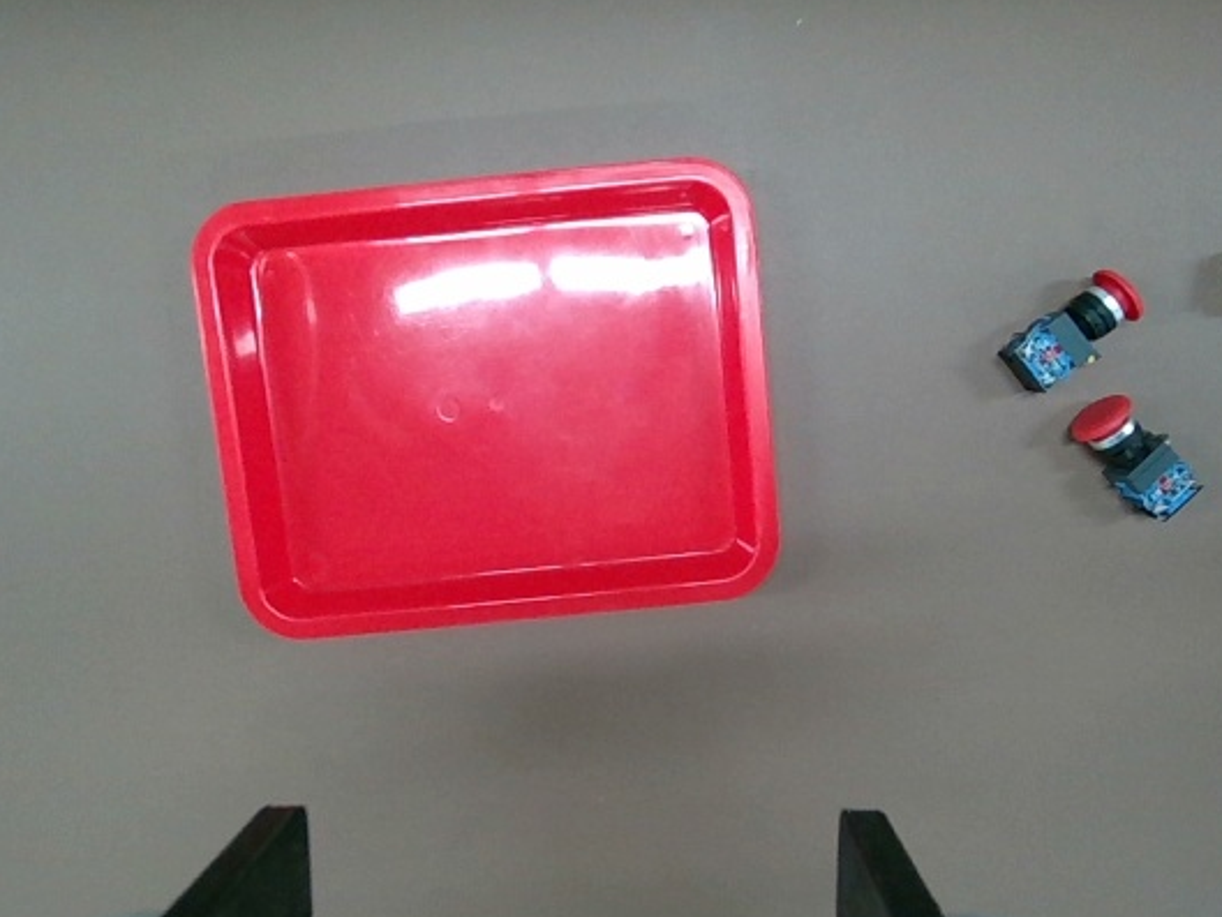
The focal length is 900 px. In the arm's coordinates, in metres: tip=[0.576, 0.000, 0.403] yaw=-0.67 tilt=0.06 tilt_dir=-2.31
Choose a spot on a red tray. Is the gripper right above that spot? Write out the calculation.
Red tray: at (490, 398)
Where the gripper would land: (620, 496)
Gap right in the image ≈ -0.080 m
Gap up in the image ≈ 0.063 m
Image right, in the arm's axes = (cos(yaw), sin(yaw)) = (cos(-0.67), sin(-0.67)) = (0.784, -0.621)
Image up, in the arm's axes = (-sin(yaw), cos(yaw)) = (0.621, 0.784)
Move = gap right * image right + gap up * image up = -0.080 * (0.784, -0.621) + 0.063 * (0.621, 0.784) = (-0.024, 0.099) m
Target = tip + move = (0.576, 0.000) + (-0.024, 0.099) = (0.552, 0.099) m
Length of the move = sqrt((-0.024)^2 + 0.099^2) = 0.102 m
Lined up (within 0.02 m)? 0.102 >= 0.02, so no
